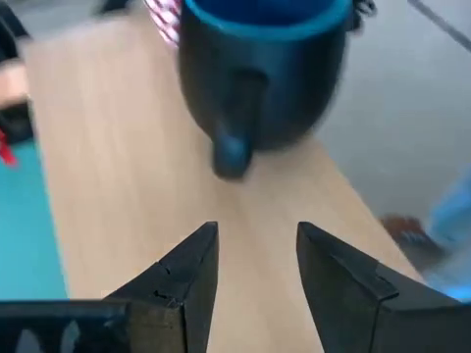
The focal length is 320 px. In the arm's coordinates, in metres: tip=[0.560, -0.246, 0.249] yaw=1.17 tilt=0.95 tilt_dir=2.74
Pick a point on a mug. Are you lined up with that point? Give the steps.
Mug: pixel (262, 79)
Spot straight below the gripper: (249, 300)
Offset right in the image ≈ 0.007 m
Offset up in the image ≈ 0.084 m
Image right, in the arm's axes = (cos(yaw), sin(yaw)) = (cos(1.17), sin(1.17)) = (0.390, 0.921)
Image up, in the arm's axes = (-sin(yaw), cos(yaw)) = (-0.921, 0.390)
Move = offset right × image right + offset up × image up = 0.007 × (0.390, 0.921) + 0.084 × (-0.921, 0.390) = (-0.075, 0.039) m
Target = tip + move = (0.560, -0.246) + (-0.075, 0.039) = (0.485, -0.207) m
Distance to move = √((-0.075)² + 0.039²) = 0.085 m
Lined up (within 0.02 m)? 0.085 ≥ 0.02, so no
